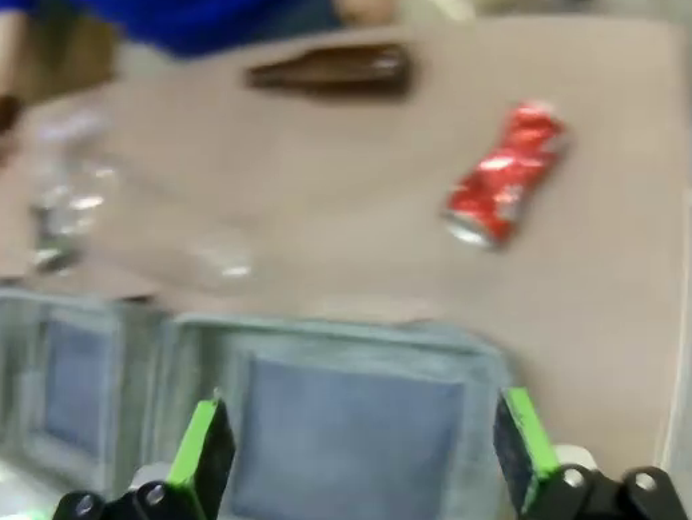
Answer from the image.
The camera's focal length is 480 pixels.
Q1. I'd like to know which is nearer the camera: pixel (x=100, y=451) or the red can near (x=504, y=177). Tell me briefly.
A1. Pretty sure it's the red can near (x=504, y=177).

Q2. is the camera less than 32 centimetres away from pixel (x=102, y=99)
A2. no

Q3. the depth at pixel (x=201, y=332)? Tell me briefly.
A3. Depth: 42.1 centimetres.

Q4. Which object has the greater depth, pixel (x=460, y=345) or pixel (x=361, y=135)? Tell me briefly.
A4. Looks like pixel (x=361, y=135).

